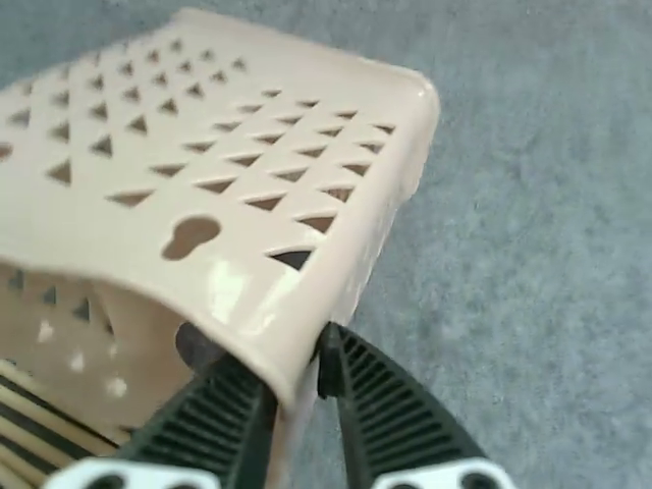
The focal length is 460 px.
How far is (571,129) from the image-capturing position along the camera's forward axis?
0.294 m

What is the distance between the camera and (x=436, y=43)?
0.329 m

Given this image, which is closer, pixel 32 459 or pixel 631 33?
pixel 32 459

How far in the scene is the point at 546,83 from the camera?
1.032 ft

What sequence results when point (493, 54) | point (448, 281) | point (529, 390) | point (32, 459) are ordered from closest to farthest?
1. point (32, 459)
2. point (529, 390)
3. point (448, 281)
4. point (493, 54)

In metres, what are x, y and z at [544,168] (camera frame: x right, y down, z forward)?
(0.124, -0.046, 0.276)

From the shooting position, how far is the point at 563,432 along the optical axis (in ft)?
0.660

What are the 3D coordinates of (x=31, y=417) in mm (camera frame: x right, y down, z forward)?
(-128, 72, 191)

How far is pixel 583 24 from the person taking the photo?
350 millimetres

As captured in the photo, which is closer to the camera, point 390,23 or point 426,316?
point 426,316

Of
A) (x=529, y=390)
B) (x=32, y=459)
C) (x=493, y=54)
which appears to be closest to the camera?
(x=32, y=459)

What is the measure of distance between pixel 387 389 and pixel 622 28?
38.3 cm

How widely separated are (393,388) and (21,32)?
1.180 feet

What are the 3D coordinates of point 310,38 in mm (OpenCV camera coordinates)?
(-20, -146, 324)

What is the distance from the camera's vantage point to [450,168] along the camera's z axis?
0.893ft

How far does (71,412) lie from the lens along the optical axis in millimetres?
192

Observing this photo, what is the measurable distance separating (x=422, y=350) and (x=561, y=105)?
19.9 centimetres

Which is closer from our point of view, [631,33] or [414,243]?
[414,243]

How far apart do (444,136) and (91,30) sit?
0.251 m

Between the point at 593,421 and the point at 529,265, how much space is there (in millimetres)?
79

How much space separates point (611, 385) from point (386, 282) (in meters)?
0.113

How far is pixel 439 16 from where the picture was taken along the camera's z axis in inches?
13.57

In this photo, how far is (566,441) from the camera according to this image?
0.199 metres
